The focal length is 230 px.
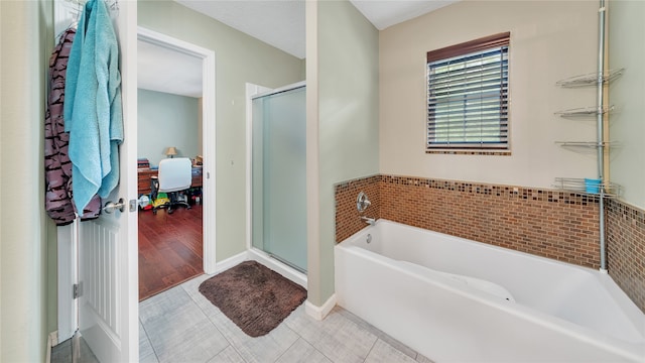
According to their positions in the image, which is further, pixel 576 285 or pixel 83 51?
pixel 576 285

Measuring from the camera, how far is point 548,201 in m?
1.60

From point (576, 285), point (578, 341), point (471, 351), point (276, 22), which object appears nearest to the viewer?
point (578, 341)

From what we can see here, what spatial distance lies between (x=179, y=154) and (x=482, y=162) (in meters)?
6.15

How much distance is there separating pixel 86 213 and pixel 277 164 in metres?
1.40

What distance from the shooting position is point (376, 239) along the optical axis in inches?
85.4

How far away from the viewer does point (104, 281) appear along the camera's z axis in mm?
1211

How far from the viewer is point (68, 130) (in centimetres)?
104

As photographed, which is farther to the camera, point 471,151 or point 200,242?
point 200,242

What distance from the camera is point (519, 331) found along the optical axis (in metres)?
1.07

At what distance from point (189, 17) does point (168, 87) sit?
11.8 feet

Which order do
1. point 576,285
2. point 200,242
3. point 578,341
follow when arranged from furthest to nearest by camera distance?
point 200,242 → point 576,285 → point 578,341

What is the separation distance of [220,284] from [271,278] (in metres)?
0.44

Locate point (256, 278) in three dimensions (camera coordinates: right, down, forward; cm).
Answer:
(-61, 89, 215)

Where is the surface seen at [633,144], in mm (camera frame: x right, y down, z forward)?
(1537, -182, 1157)

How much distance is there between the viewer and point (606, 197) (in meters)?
1.39

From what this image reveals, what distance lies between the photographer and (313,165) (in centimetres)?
163

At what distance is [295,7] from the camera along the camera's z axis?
202 centimetres

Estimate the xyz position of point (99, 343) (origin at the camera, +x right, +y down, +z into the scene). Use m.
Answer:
(-1.22, 0.89, 1.28)

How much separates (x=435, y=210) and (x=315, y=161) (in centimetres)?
120

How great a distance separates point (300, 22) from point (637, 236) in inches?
107

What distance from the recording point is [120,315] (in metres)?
1.11

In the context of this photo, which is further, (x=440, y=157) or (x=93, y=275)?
(x=440, y=157)
